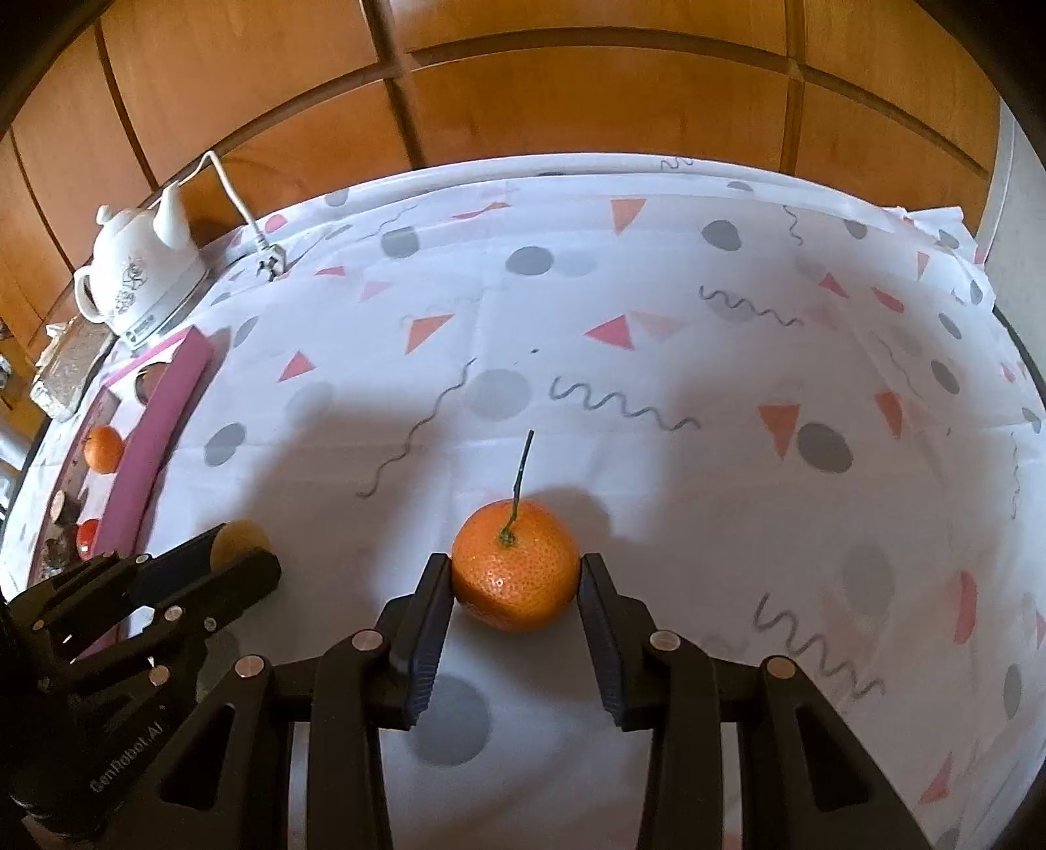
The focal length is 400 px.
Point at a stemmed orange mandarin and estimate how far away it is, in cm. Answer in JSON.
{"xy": [515, 573], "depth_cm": 10.4}
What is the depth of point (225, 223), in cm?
35.8
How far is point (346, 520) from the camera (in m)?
0.15
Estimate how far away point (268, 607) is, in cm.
13.5
